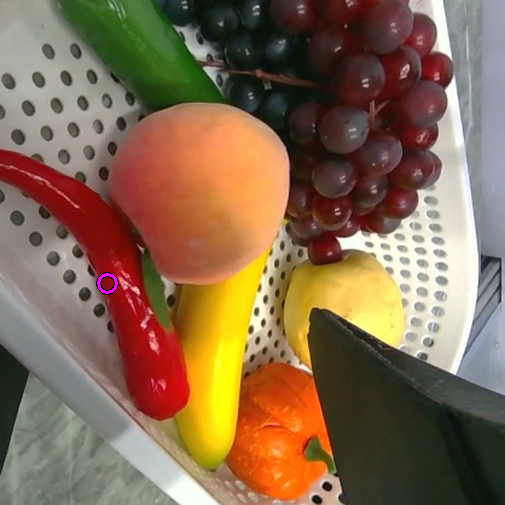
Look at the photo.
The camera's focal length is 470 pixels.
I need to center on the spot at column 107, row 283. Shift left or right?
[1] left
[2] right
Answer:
[1]
